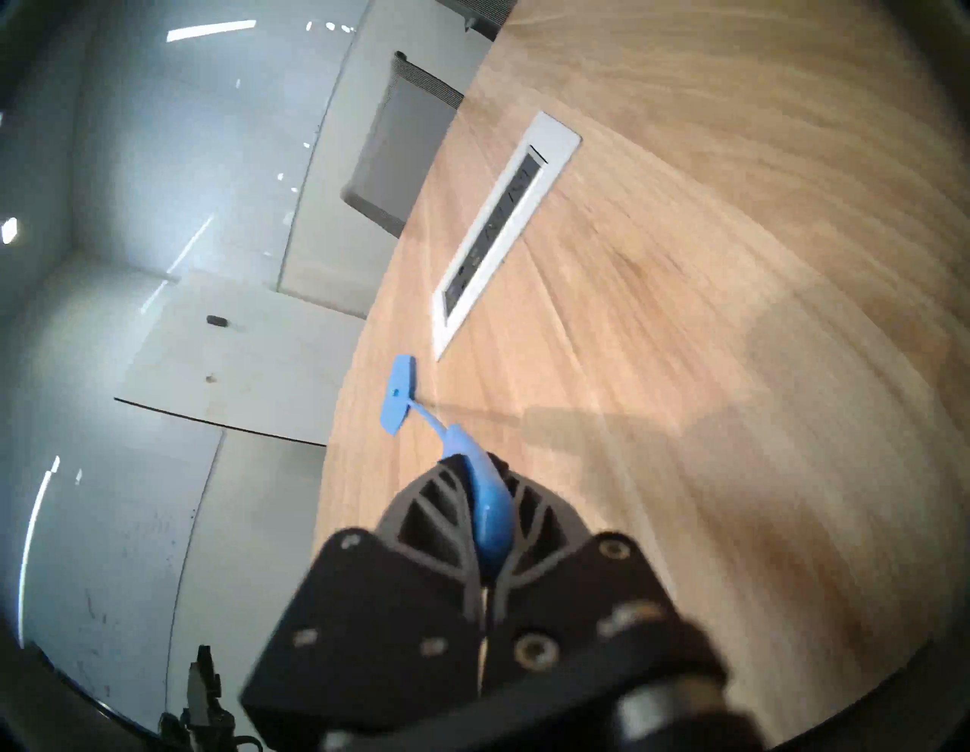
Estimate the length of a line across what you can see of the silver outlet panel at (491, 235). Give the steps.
Real size: about 24.9 cm
Opposite edges: (432, 332), (561, 123)
Size in pixels = sqrt((561 - 432)^2 + (332 - 123)^2) = 246 px
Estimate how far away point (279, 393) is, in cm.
224.3
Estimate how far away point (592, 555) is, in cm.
7.3
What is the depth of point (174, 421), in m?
1.964
